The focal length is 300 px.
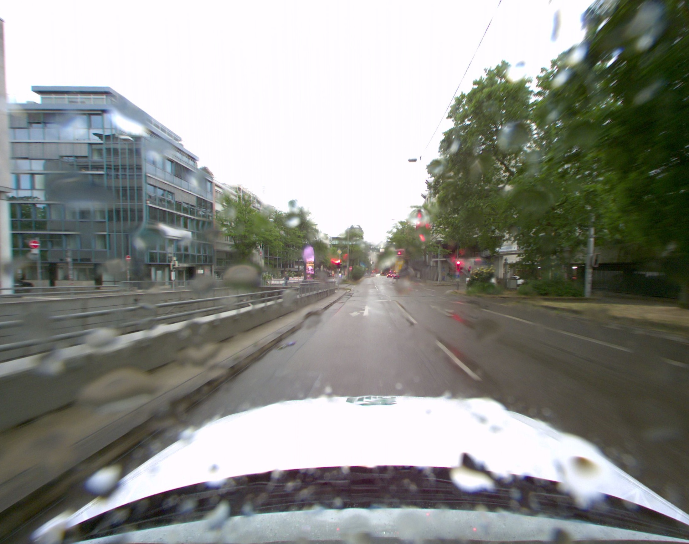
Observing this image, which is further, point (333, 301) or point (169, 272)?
point (169, 272)

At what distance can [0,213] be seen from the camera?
68.6ft

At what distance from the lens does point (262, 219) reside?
51.7 m

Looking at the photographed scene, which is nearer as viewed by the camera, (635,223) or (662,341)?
(662,341)

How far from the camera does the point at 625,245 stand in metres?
23.1

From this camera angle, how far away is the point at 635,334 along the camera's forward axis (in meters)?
7.57

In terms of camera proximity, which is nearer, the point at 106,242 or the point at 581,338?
the point at 581,338

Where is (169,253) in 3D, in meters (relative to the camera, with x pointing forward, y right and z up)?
(31.92, -17.37, 1.82)

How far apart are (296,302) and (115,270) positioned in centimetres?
2964

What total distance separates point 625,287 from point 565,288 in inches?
406

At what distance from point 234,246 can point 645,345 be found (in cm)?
5104

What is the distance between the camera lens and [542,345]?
21.3 feet

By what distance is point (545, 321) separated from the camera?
9884mm

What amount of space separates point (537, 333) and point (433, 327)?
2.87m

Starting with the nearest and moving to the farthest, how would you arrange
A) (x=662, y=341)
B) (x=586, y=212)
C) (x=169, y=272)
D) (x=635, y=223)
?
(x=662, y=341), (x=635, y=223), (x=586, y=212), (x=169, y=272)

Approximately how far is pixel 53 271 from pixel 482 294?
43.1 metres

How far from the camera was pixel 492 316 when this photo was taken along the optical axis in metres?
11.9

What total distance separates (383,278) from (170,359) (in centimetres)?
5531

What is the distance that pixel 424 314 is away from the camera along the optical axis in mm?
12782

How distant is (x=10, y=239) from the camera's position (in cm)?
2127

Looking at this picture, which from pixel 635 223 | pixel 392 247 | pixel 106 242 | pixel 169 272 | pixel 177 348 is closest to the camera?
pixel 177 348

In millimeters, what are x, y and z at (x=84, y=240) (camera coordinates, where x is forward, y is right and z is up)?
(36766, -29237, 3455)

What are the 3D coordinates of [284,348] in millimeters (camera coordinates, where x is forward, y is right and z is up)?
(6654, -1281, -1648)
